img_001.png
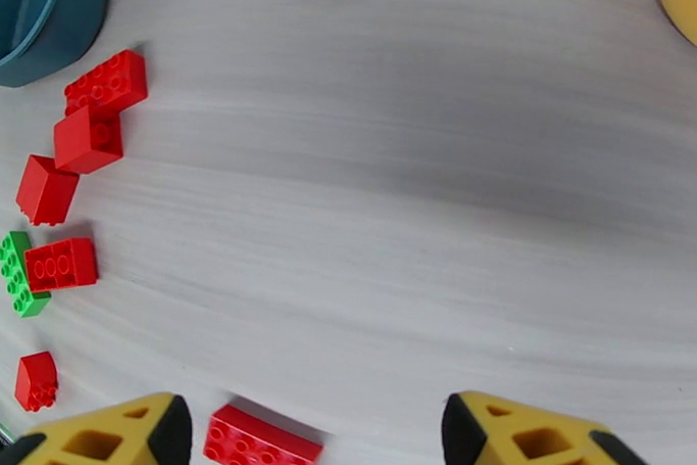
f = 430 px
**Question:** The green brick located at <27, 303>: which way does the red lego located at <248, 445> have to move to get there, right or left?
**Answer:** Left.

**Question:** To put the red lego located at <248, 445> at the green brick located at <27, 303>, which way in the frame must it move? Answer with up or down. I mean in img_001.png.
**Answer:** Up.

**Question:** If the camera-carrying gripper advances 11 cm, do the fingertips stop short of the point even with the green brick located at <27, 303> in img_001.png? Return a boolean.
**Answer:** True

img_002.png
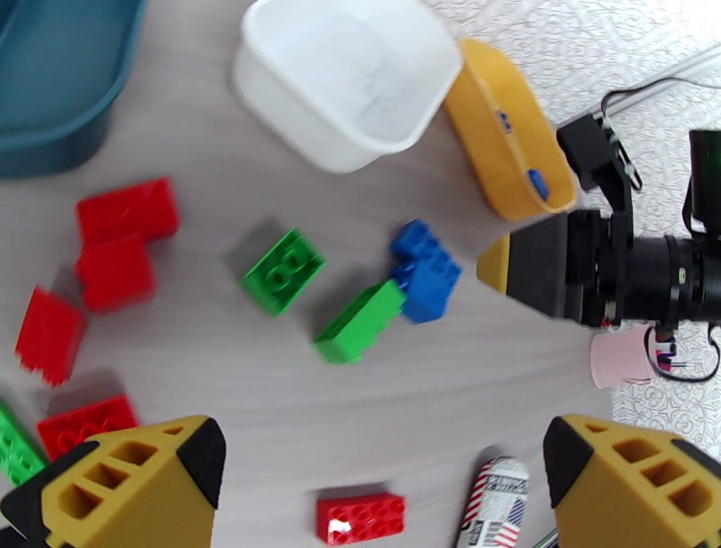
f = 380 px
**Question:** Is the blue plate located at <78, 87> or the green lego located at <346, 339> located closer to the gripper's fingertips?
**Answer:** The green lego.

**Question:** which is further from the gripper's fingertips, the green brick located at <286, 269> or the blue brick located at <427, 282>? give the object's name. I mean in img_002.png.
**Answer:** The blue brick.

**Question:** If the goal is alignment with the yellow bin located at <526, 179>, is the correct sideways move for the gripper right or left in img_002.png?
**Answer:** Right.

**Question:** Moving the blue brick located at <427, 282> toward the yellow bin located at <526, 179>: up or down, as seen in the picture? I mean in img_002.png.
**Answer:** Up.

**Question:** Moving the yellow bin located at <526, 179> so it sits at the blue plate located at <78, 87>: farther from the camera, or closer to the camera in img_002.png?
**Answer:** Closer.

